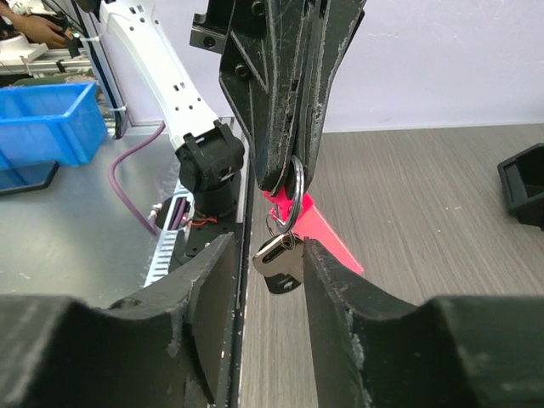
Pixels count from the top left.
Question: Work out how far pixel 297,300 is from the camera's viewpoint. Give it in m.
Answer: 0.43 metres.

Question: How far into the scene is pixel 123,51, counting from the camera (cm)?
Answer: 67 centimetres.

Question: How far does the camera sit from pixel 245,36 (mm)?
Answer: 155 millimetres.

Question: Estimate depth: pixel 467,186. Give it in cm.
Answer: 56 centimetres.

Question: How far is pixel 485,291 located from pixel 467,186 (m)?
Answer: 0.21 metres.

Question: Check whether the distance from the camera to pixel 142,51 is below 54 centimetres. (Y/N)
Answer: Y.

